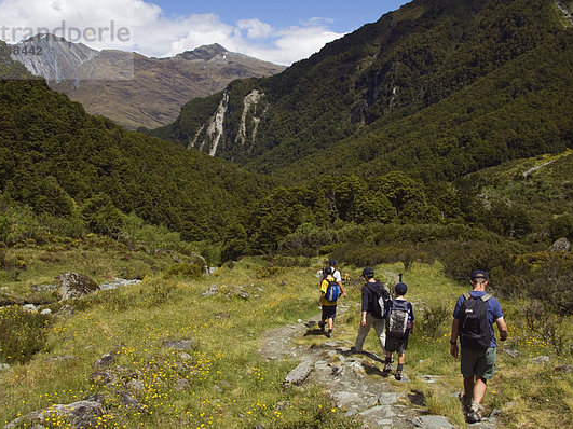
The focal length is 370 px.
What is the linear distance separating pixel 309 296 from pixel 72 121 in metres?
83.1

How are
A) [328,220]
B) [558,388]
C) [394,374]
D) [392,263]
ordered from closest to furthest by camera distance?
[558,388], [394,374], [392,263], [328,220]

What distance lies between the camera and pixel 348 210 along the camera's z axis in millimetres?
69632

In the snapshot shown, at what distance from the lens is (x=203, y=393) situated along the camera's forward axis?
6.82 m

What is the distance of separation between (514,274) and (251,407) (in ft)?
52.3

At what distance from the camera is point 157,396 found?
6.38m

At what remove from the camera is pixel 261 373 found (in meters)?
7.77

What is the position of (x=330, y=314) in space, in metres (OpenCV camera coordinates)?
(1.26, 2.82, 10.48)

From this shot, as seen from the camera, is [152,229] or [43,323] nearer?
[43,323]

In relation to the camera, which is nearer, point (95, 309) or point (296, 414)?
point (296, 414)

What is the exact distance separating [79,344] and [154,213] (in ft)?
233

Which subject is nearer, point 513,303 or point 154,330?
point 154,330

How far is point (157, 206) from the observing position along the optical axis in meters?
78.8

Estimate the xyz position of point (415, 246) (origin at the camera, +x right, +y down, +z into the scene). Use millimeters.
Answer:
(10819, 2662, 30764)

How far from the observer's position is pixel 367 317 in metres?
8.30

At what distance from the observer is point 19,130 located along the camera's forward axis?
6823 cm

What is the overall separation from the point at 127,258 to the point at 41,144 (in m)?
41.7

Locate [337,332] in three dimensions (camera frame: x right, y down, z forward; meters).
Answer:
(1.54, 3.57, 11.20)

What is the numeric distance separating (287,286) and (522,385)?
1355 centimetres

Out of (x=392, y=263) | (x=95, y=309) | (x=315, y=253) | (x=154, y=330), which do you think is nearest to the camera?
(x=154, y=330)

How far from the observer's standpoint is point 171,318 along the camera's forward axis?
40.2 feet

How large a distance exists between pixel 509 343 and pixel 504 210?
5868 cm

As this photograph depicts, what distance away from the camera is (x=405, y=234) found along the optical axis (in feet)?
122
